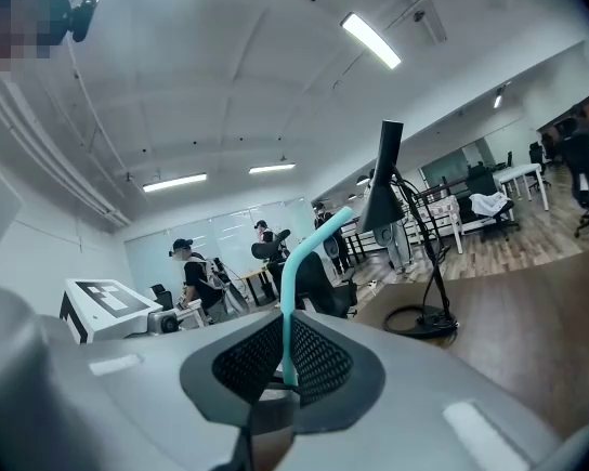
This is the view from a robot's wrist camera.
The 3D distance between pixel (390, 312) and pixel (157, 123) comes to 3859 millimetres.
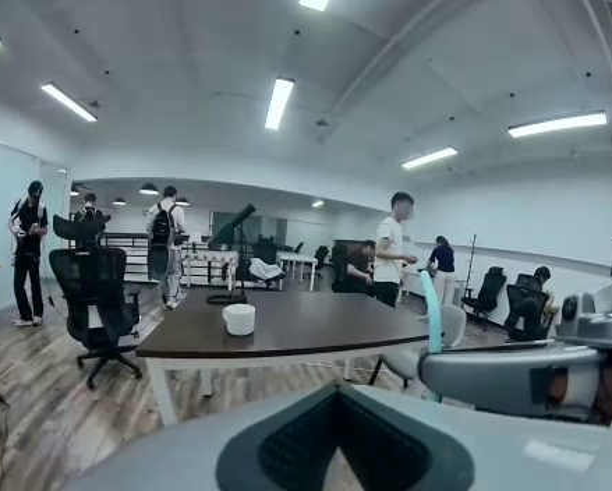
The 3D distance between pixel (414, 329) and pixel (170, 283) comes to 2976 millimetres.
